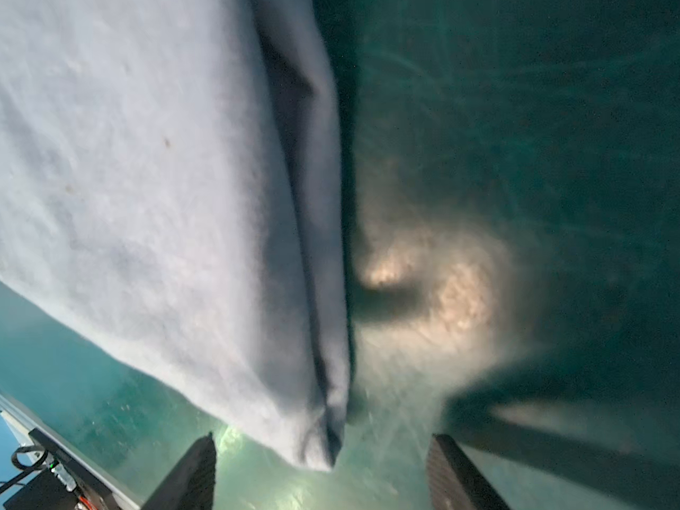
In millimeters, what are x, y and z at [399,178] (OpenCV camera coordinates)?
(12, -15, 78)

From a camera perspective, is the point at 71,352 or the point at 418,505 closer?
the point at 418,505

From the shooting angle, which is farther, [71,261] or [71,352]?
[71,352]

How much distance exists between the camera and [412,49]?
6.7 cm

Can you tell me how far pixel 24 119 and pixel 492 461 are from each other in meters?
0.16

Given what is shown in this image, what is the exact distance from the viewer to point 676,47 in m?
0.05

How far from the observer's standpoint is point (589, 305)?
7.1 centimetres

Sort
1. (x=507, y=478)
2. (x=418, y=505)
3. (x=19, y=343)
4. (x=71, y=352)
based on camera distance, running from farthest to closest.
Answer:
1. (x=19, y=343)
2. (x=71, y=352)
3. (x=418, y=505)
4. (x=507, y=478)

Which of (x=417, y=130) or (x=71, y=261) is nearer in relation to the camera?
(x=417, y=130)

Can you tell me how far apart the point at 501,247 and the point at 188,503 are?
82 mm

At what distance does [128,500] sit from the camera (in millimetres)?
336

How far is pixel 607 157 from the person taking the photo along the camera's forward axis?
0.200 feet

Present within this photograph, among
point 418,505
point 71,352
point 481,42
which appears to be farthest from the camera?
point 71,352

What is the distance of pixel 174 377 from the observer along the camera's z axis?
13.0 cm

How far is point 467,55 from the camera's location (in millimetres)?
64

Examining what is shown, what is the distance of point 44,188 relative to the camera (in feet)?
0.37

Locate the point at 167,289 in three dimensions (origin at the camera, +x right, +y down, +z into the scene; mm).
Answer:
(-55, 10, 108)

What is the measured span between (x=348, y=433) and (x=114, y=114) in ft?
0.37

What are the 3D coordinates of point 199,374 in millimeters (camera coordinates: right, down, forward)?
(-51, 40, 124)

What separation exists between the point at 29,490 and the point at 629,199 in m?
0.57

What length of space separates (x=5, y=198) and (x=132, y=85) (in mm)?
106

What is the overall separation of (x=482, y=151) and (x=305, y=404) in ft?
0.27

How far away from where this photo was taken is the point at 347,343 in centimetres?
10.3
